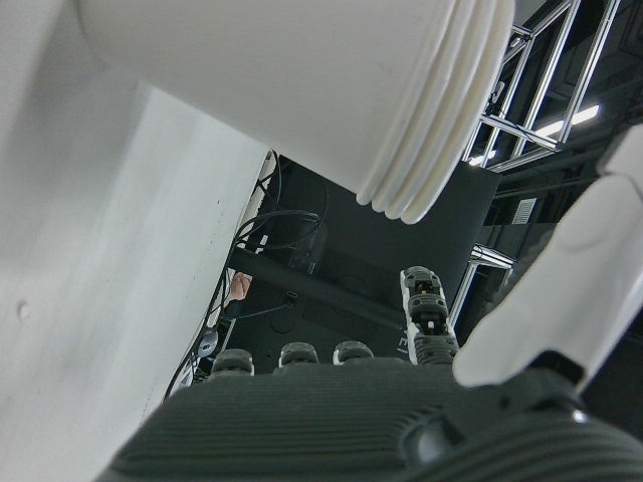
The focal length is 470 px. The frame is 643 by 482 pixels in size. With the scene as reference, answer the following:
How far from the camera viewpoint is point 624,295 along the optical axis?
7.5 centimetres

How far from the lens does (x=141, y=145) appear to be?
231mm

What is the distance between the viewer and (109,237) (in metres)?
0.237

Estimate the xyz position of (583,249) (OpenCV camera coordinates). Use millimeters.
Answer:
(43, 1, 77)

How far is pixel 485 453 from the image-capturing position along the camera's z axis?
68 millimetres

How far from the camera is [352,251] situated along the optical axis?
74.2 cm

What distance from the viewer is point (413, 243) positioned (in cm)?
73.2

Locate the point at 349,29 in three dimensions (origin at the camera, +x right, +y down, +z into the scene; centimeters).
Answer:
(0.7, -6.1, 13.2)

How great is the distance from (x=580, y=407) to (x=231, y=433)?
0.182 ft

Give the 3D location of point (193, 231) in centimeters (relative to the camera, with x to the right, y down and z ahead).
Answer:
(-11.0, -1.1, 39.6)

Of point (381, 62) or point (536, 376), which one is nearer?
point (536, 376)

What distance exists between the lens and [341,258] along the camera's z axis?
74.4cm

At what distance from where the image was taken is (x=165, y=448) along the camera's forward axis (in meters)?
0.077

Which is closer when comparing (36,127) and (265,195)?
(36,127)

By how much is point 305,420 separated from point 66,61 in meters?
0.142

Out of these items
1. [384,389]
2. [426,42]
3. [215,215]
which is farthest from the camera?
[215,215]

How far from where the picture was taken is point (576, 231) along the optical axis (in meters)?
0.079

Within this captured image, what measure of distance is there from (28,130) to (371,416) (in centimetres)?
14.0

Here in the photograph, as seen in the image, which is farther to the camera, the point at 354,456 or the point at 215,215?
the point at 215,215

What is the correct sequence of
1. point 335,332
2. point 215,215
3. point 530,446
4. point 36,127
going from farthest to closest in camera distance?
point 335,332, point 215,215, point 36,127, point 530,446

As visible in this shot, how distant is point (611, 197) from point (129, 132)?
0.652ft

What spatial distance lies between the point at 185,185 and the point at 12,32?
7.74 inches

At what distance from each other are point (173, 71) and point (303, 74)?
1.82 inches
